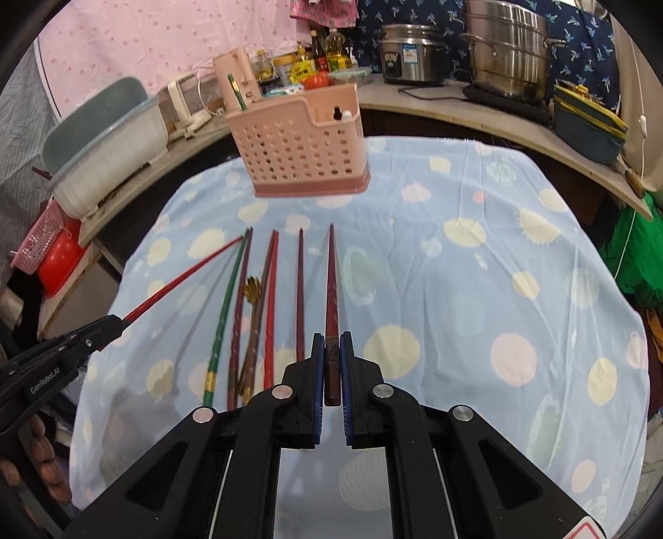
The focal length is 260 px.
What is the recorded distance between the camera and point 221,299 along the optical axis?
270 millimetres

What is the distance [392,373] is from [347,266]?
0.120 meters

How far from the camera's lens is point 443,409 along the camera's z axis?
16.1 cm

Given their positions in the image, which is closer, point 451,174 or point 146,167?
point 451,174

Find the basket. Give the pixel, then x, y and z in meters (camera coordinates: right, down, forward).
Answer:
[298, 149], at (-0.046, -0.173, 0.313)

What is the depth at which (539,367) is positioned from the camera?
0.506 feet

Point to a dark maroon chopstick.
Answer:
(332,286)

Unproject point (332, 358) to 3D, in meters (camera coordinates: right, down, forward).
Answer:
(-0.001, 0.037, 0.116)

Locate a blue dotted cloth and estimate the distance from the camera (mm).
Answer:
(477, 290), 215 mm

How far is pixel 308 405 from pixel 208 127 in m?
0.869

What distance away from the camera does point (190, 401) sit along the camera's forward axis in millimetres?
197

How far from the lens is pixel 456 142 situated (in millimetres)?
354

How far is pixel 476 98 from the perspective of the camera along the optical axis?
0.522 m

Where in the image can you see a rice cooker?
(410, 54)

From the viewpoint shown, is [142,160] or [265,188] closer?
[265,188]

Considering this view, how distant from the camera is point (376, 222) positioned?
29.9cm

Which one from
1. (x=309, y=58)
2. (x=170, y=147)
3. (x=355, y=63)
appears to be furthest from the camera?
(x=355, y=63)

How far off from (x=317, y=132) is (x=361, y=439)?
1.053 feet

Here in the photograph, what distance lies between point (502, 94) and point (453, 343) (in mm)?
752

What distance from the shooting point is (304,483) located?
0.471 feet

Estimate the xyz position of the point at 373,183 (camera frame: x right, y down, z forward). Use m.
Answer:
(0.058, -0.140, 0.354)
